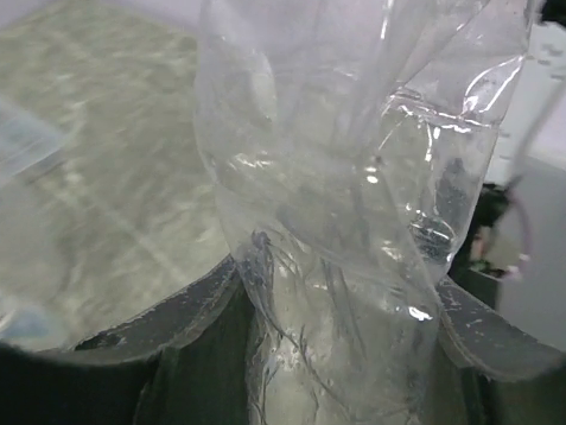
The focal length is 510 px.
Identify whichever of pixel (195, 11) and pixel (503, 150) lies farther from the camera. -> Pixel (195, 11)
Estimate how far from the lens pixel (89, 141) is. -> 726 mm
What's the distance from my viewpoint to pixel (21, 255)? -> 589 mm
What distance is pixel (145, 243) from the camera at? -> 634 mm
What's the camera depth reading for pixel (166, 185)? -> 696 mm
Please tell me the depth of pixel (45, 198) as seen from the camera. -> 655 mm
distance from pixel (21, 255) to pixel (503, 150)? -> 527 mm
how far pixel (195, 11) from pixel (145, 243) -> 511 mm
